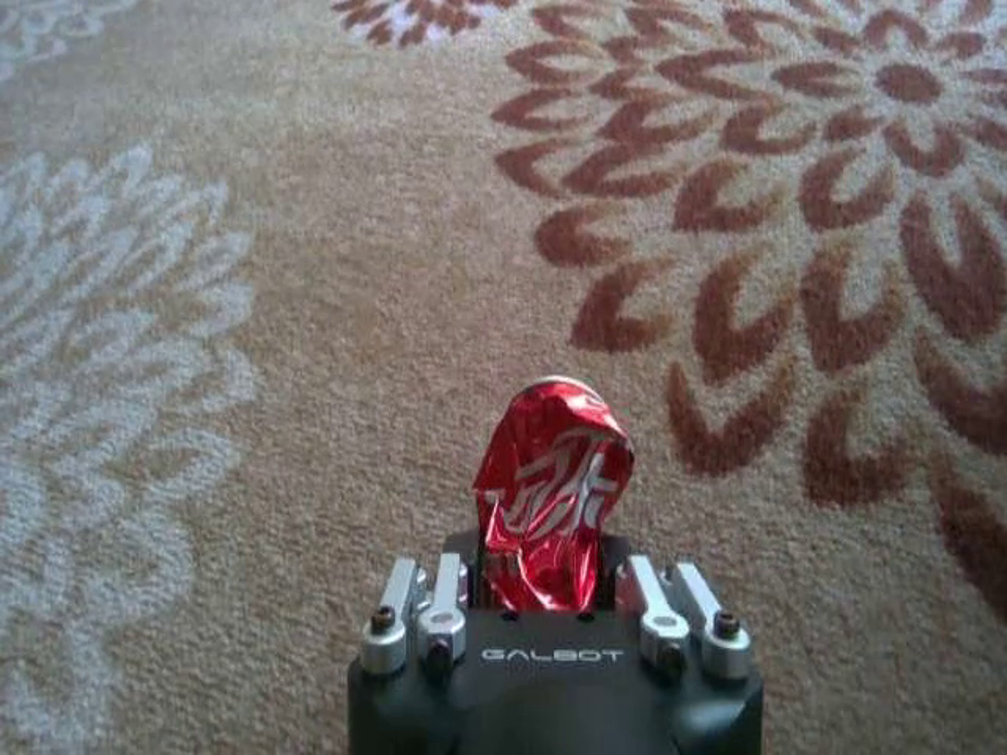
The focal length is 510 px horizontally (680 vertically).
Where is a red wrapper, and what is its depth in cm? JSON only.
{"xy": [549, 489], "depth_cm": 17.4}
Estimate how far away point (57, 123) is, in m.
0.448
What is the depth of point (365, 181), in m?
0.360
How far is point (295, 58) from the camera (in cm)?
46.0
